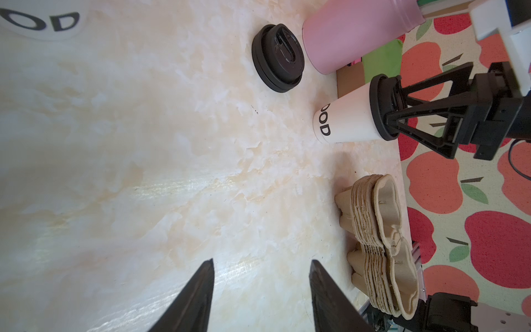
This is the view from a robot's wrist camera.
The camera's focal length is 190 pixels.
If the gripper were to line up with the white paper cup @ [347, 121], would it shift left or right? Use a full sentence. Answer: Aligning the TCP with the white paper cup @ [347, 121] requires a shift to the right.
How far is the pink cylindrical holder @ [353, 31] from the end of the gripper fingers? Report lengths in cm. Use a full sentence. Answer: The straight-line distance between the gripper tips and the pink cylindrical holder @ [353, 31] is 33.8 cm.
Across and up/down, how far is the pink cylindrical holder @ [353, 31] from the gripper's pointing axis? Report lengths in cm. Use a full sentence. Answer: The sideways and vertical offset from the gripper's axis to the pink cylindrical holder @ [353, 31] is 14.2 cm right and 12.8 cm up.
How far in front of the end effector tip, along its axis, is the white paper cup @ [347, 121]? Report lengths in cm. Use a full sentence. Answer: Moving straight along its axis, the tool tip reaches the level of the white paper cup @ [347, 121] after 21.8 cm.
